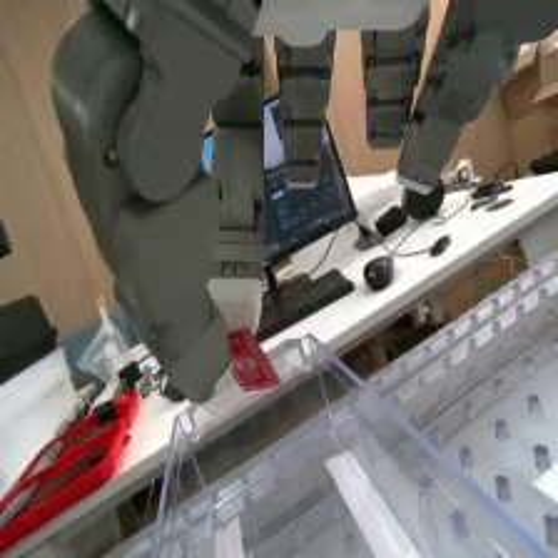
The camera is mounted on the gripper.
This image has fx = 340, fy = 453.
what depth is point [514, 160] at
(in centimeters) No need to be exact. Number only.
295
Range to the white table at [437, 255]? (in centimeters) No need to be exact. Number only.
69
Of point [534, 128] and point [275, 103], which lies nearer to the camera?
point [275, 103]
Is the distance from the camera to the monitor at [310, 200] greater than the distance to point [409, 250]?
yes
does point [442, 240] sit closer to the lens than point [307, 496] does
no
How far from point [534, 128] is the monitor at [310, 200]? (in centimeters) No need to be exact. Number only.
274
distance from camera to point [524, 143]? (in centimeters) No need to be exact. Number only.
283
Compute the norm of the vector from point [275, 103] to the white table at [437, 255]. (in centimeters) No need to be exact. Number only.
53
